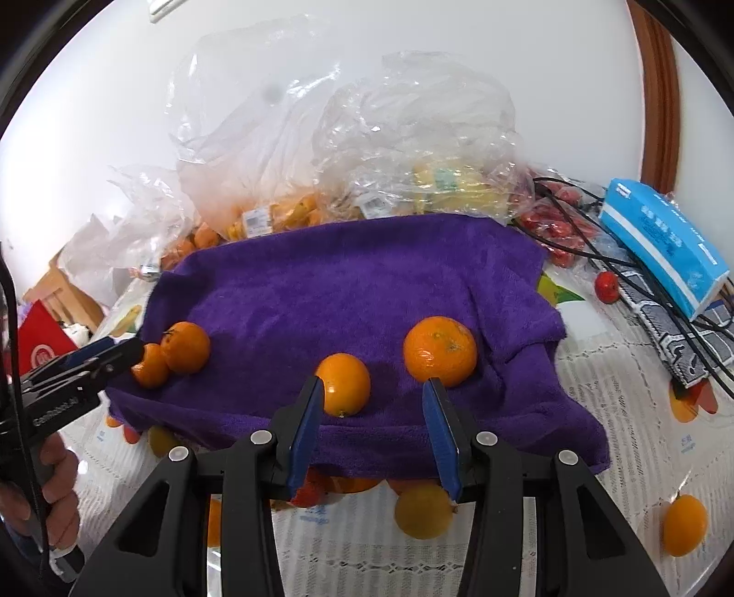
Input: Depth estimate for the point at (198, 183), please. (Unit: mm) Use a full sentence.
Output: The depth of the point at (198, 183) is 233 millimetres.
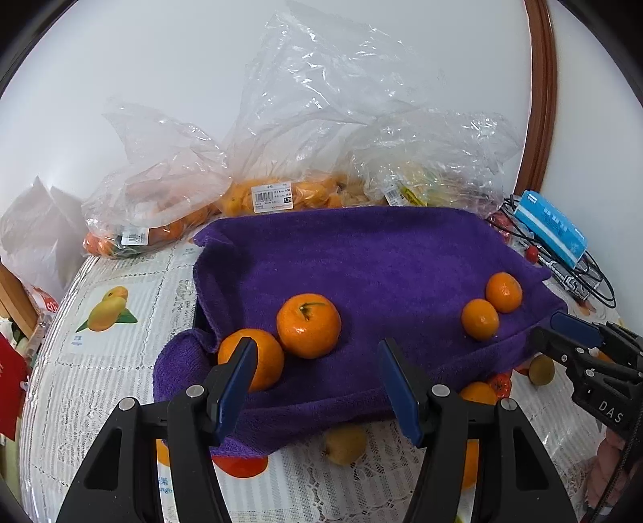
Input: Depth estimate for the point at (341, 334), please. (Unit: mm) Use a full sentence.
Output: The depth of the point at (341, 334) is 184 millimetres.
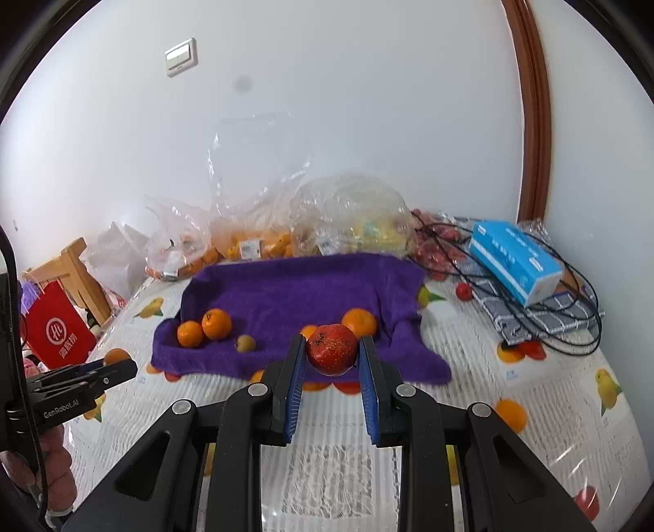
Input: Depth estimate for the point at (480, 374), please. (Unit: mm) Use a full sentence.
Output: The depth of the point at (480, 374) is 236 millimetres.
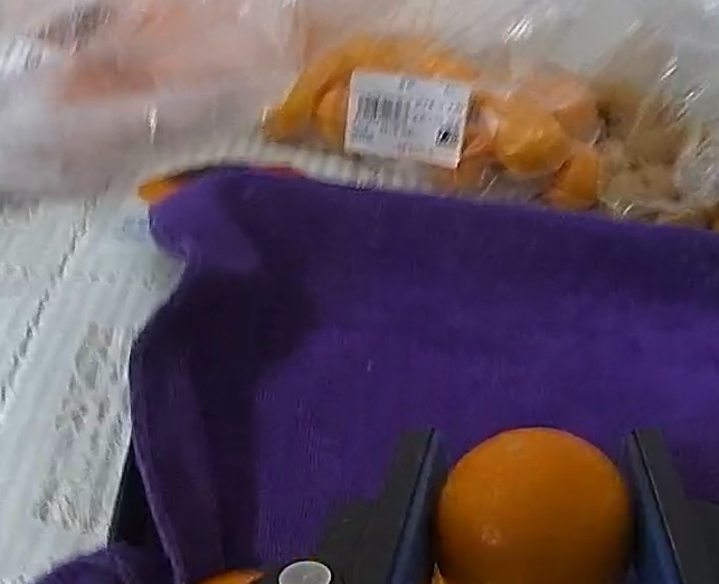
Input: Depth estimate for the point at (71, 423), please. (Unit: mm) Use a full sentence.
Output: The depth of the point at (71, 423) is 208 millimetres.
